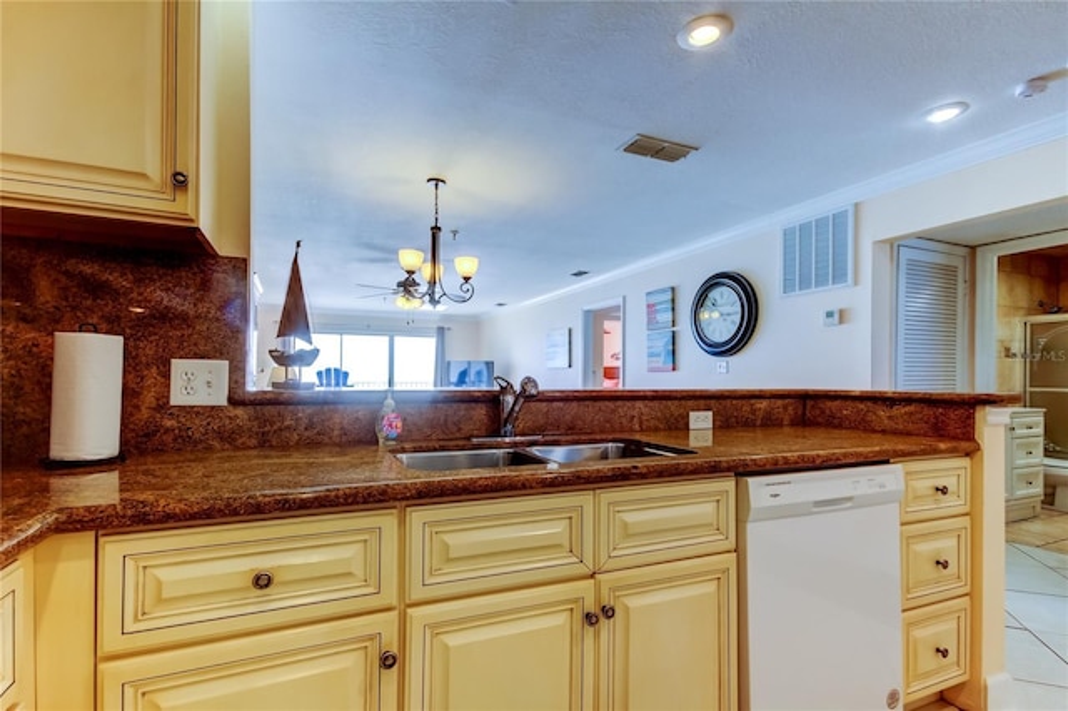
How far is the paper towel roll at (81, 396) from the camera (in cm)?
112.2
